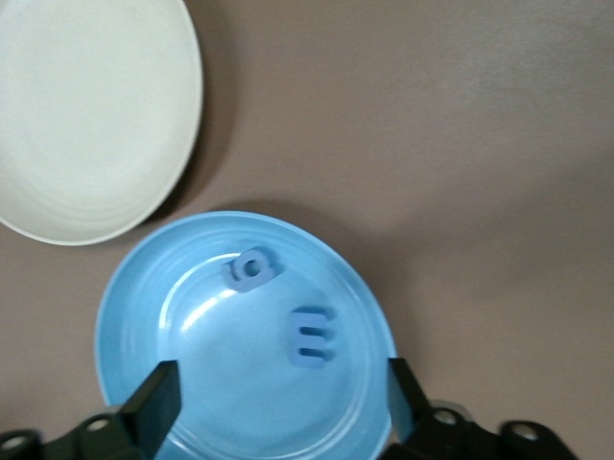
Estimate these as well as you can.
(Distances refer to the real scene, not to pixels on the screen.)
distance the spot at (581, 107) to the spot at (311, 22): 15.7 cm
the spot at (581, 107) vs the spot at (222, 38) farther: The spot at (222, 38)
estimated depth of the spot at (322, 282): 22.3 cm
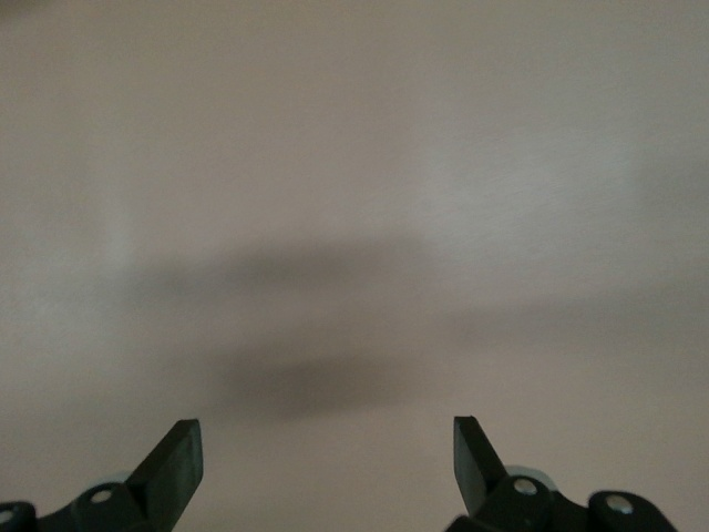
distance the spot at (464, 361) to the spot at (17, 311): 31.8 cm
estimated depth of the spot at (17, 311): 30.6 cm
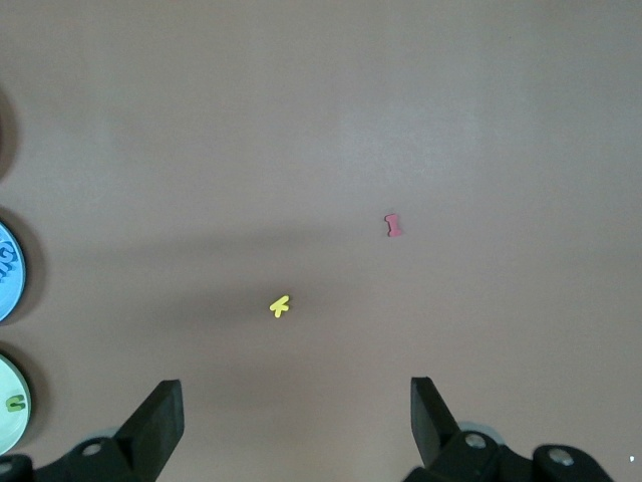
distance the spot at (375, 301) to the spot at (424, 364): 12.7 cm
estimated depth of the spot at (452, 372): 60.3 cm
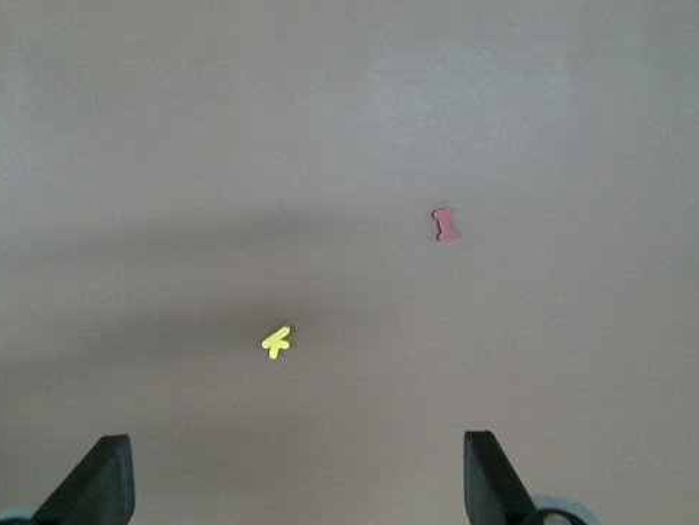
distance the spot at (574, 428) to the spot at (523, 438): 5.4 cm
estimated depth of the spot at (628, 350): 59.0 cm
